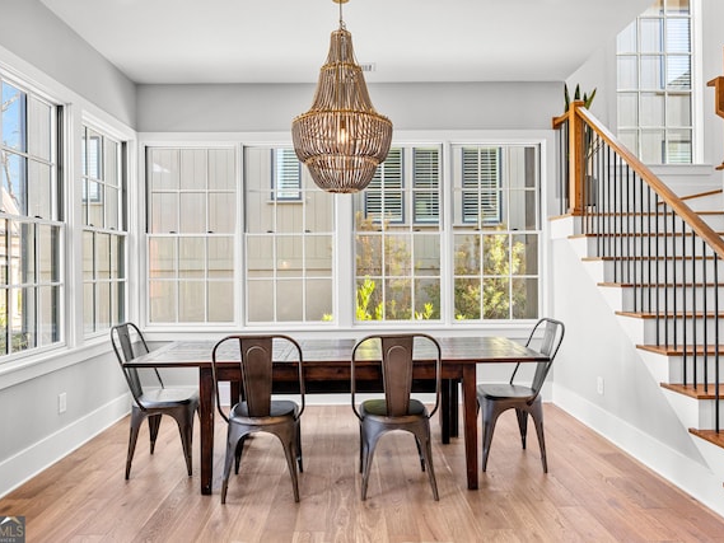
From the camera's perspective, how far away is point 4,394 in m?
3.15

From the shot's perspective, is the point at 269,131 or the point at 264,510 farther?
the point at 269,131

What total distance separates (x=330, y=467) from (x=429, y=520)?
93cm

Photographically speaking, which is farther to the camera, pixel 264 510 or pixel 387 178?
pixel 387 178

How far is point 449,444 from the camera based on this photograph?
398cm

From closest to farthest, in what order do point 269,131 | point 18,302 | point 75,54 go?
1. point 18,302
2. point 75,54
3. point 269,131

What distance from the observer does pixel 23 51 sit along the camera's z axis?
337 cm

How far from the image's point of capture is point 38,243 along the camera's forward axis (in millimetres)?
3641

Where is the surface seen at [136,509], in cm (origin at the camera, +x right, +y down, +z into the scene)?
(-117, 124, 290)

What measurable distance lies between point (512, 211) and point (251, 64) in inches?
108

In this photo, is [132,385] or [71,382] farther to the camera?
[71,382]

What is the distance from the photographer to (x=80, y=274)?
4058 mm

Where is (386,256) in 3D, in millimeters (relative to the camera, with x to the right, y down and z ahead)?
(229, -145, 5357)

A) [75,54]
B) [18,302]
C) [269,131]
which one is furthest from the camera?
[269,131]

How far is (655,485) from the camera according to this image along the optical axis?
3230 millimetres

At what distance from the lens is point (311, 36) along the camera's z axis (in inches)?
164

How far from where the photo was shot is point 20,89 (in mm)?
3494

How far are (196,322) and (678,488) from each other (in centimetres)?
403

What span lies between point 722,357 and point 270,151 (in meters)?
3.94

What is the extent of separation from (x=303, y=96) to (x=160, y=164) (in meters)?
1.50

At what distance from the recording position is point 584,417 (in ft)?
15.0

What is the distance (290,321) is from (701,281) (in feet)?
11.1

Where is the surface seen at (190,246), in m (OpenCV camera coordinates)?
(-1.63, -0.24, 5.30)
